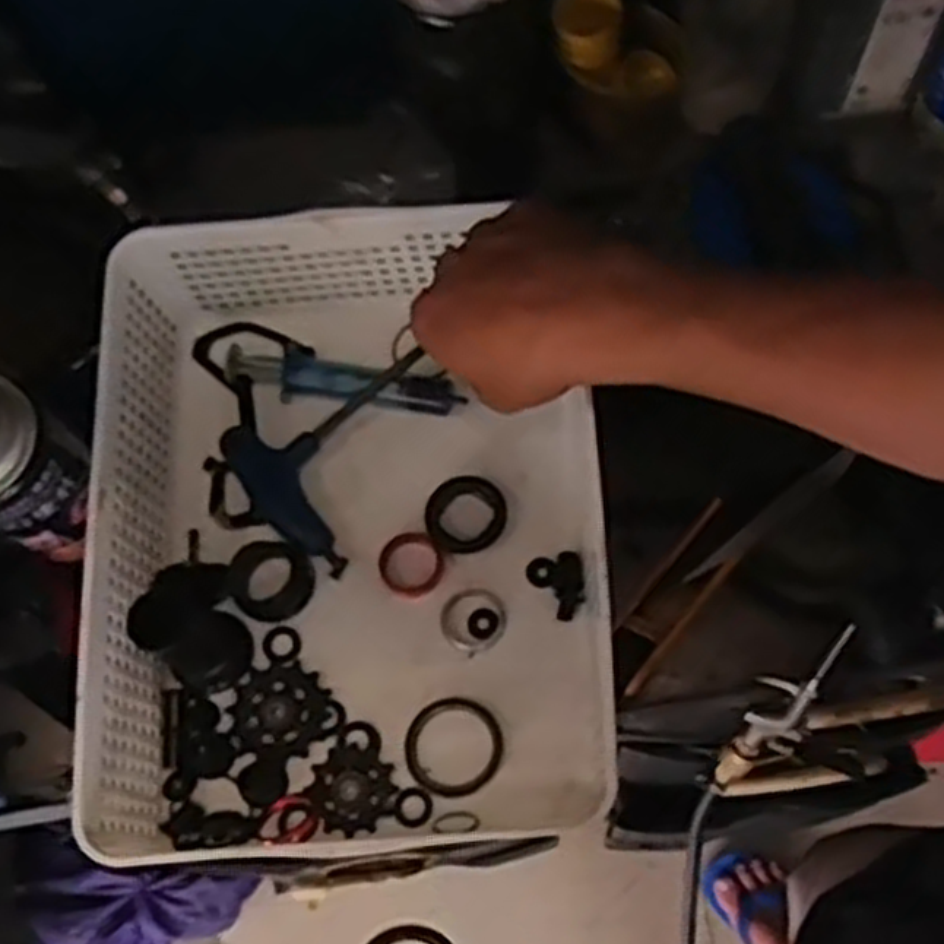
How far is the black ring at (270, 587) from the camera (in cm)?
60.3
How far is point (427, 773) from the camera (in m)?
0.58
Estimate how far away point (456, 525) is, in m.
0.61
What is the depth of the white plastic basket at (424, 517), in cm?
58.8
